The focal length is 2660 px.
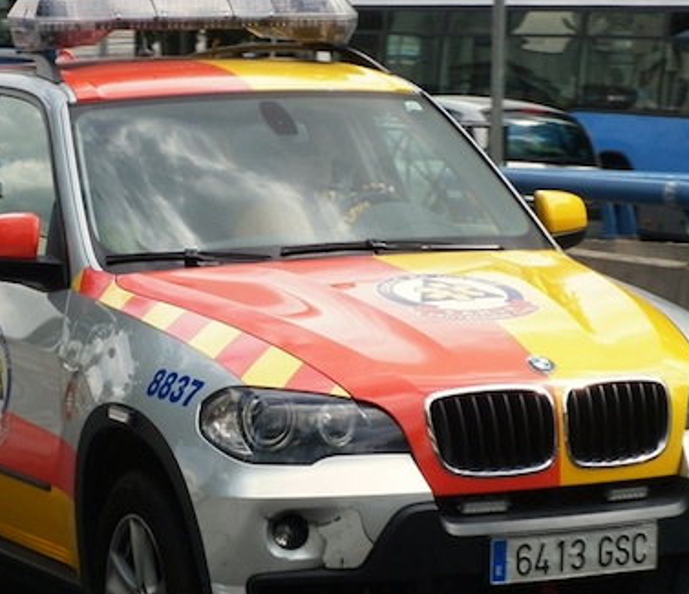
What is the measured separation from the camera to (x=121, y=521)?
20.5ft

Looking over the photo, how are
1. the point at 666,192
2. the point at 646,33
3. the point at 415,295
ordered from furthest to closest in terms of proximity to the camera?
the point at 646,33, the point at 666,192, the point at 415,295

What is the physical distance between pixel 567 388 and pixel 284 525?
2.34 feet

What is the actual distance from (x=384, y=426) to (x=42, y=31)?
226cm

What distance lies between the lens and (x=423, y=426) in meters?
5.80

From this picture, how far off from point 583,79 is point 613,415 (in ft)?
72.5

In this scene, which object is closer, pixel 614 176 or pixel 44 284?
pixel 44 284

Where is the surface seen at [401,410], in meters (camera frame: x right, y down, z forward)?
(0.12, 0.25, 5.80)

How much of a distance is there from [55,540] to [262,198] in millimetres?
1060

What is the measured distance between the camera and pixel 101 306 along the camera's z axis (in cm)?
652

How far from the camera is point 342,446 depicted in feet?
19.0

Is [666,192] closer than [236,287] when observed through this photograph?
No

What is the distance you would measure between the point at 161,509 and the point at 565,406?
94cm

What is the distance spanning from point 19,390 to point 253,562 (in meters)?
1.30

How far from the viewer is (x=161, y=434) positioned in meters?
5.99

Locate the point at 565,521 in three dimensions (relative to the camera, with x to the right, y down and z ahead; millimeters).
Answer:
(488, 496, 5876)

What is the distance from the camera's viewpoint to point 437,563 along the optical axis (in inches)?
228

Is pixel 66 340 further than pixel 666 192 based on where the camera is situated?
No

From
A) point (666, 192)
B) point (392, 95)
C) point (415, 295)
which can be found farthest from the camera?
point (666, 192)

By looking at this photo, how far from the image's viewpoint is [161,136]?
7.13 m

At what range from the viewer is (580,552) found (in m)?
5.91

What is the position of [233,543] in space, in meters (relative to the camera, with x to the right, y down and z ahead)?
(-0.24, 0.54, 5.77)

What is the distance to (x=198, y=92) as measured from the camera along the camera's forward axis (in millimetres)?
7310
